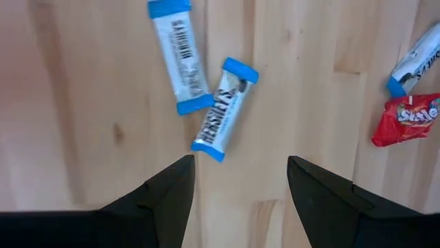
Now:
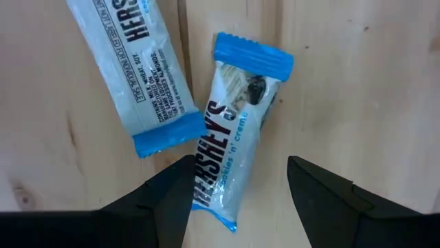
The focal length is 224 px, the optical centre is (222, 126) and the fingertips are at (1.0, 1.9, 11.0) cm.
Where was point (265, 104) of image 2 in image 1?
[246, 93]
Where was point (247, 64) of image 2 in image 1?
[239, 73]
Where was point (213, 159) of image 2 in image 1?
[217, 118]
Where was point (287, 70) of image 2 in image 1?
[256, 79]
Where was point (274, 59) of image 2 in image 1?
[251, 72]
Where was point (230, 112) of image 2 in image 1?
[229, 95]
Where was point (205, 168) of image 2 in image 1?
[212, 123]
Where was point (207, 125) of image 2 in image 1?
[216, 100]
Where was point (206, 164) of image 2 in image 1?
[213, 121]
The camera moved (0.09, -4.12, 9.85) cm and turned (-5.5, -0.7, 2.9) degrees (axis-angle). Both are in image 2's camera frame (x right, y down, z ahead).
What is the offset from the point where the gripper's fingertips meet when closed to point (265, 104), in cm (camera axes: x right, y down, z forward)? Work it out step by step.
Match in image 1: (246, 93)
Lens distortion: small
Without the rotation = (246, 93) rotated by (5.5, 0.7, -2.9) degrees = (247, 69)
Parallax in y = 69 − 104 = -35 px
Pixels from centre = 69 − 126 = -57 px
Depth = (focal length × move down − pixels from centre × move ahead) ÷ parallax = (224 × (-4.12) − (-57) × 9.85) ÷ (-35) = (-922.88 − (-561.45)) ÷ (-35) = -361.43 ÷ (-35) = 10.3 cm
Right of the camera = (x − centre x) × depth ÷ focal length = (265 − 222) × 10.3 ÷ 224 = 2.0 cm
Down from the camera = (y − centre y) × depth ÷ focal length = (104 − 126) × 10.3 ÷ 224 = -1.0 cm
From the fingertips = (right, down, depth) − fingertips = (2.0, -1.0, 10.3) − (1.0, 1.9, 11.0) = (1.0, -2.9, -0.7) cm
Between the fingers? no
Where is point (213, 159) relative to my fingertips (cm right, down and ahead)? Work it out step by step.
Match in image 1: (217, 118)
Lens distortion: small
Without the rotation = (217, 118) rotated by (5.5, 0.7, -2.9) degrees = (219, 97)
Parallax in y = 97 − 159 = -62 px
Pixels from centre = 97 − 126 = -29 px
Depth = (focal length × move down − pixels from centre × move ahead) ÷ parallax = (224 × (-4.12) − (-29) × 9.85) ÷ (-62) = (-922.88 − (-285.65)) ÷ (-62) = -637.23 ÷ (-62) = 10.3 cm
Right of the camera = (x − centre x) × depth ÷ focal length = (213 − 222) × 10.3 ÷ 224 = -0.4 cm
Down from the camera = (y − centre y) × depth ÷ focal length = (159 − 126) × 10.3 ÷ 224 = 1.5 cm
From the fingertips = (right, down, depth) − fingertips = (-0.4, 1.5, 10.3) − (1.0, 1.9, 11.0) = (-1.4, -0.4, -0.7) cm
Between the fingers? yes
